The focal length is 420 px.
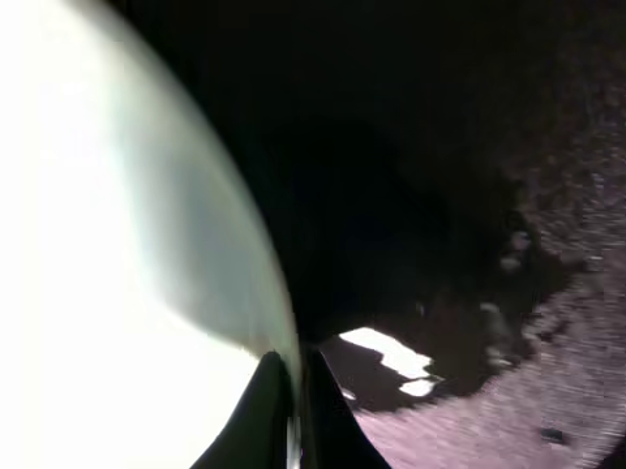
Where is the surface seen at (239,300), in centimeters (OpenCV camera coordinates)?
(-1.7, 1.5, 9.7)

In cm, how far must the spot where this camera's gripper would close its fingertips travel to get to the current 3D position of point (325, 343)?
1.7

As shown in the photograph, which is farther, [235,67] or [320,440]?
[235,67]

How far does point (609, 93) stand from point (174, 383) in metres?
0.115

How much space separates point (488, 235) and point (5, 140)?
0.360 feet

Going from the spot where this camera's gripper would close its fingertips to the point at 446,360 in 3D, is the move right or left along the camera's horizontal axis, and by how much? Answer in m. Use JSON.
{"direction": "right", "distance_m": 0.039}

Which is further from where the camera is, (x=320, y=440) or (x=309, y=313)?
(x=309, y=313)

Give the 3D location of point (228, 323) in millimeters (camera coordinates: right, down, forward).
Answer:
(-20, 21, 99)

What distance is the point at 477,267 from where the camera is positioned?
0.098 m

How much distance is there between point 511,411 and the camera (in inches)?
4.29

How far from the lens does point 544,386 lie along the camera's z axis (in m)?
0.106

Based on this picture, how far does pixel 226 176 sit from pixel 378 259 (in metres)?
0.039

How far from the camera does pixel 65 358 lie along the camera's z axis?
106 mm

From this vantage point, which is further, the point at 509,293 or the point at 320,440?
the point at 509,293

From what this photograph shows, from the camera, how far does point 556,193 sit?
3.58 inches

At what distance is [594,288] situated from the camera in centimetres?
9.7

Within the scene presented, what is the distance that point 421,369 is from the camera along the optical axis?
0.107m

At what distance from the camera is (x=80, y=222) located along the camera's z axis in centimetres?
9.4

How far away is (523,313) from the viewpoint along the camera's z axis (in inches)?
3.95

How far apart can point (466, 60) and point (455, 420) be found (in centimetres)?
8.7

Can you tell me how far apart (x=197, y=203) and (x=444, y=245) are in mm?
56

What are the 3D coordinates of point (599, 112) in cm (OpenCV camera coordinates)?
(5.6, -2.4, 8.5)

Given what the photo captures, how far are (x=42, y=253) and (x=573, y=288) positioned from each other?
0.123 m

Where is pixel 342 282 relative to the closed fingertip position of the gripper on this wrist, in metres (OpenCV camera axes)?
(0.013, -0.023, 0.006)
